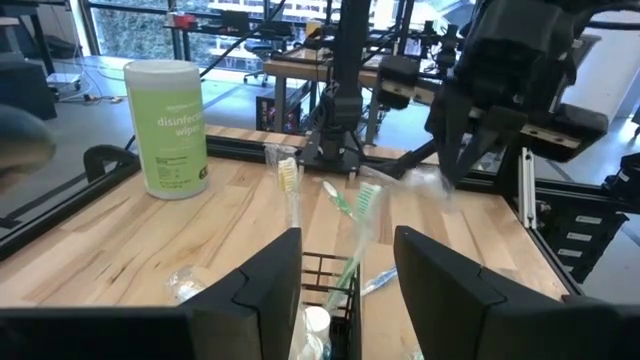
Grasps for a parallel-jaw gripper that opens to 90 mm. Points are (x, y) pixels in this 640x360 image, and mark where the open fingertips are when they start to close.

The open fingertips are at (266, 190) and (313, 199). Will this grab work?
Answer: Yes

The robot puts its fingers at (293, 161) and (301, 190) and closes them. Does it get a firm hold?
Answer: No

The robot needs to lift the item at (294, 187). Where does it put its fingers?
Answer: [[270, 191], [309, 197]]

